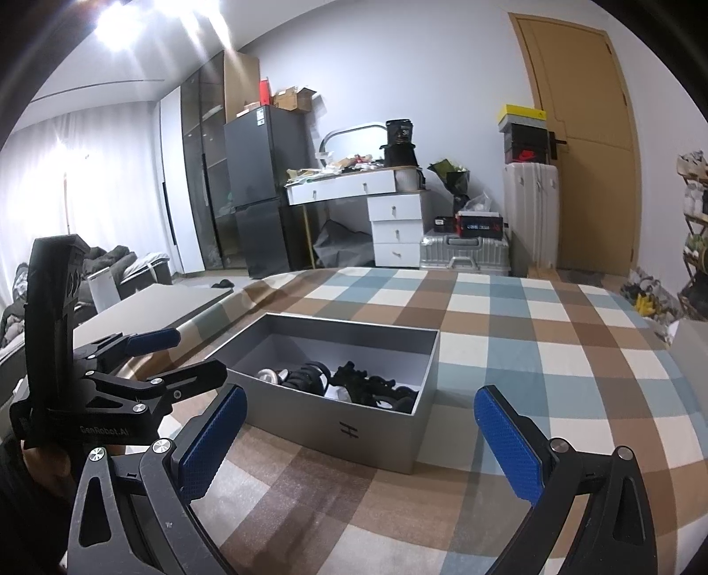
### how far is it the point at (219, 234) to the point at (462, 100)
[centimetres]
240.0

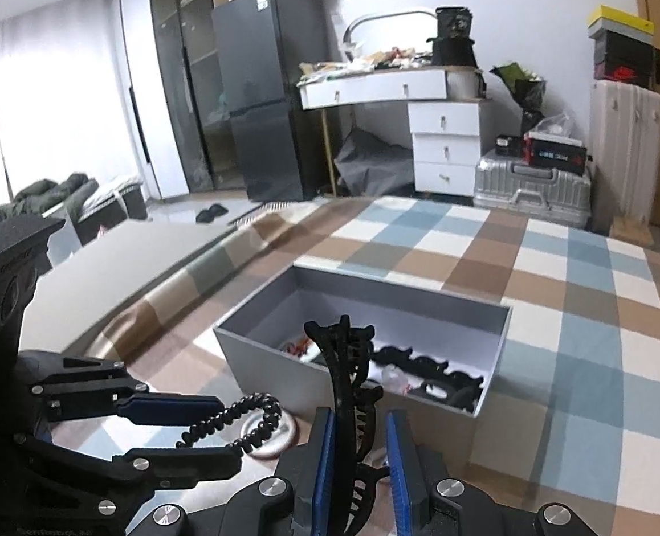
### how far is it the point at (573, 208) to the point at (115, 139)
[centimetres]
331.6

